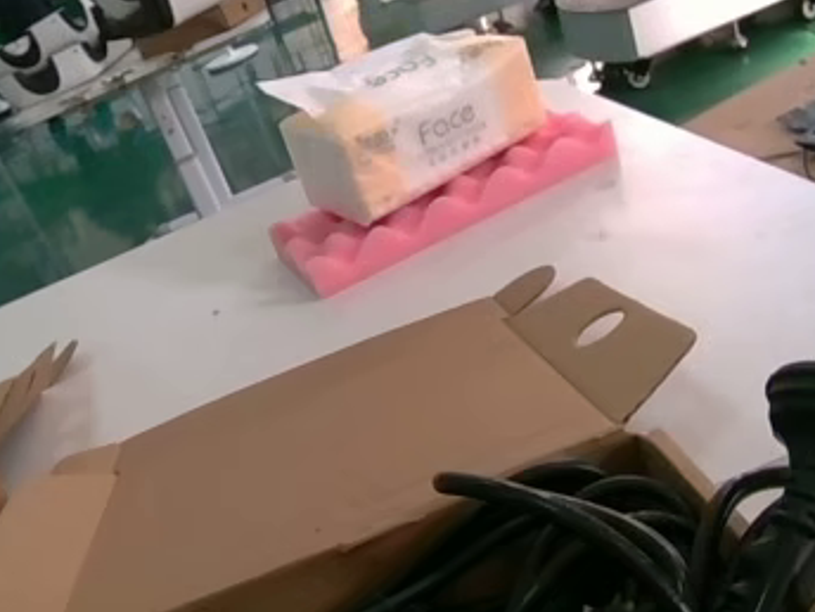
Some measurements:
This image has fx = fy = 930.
What's the minimum gripper opening that fits around the tissue box at (399, 119) in centimetres? Digits only. 17.2
Looking at this photo, what's the depth of the tissue box at (399, 119) in centimetres? Digits only. 59.5
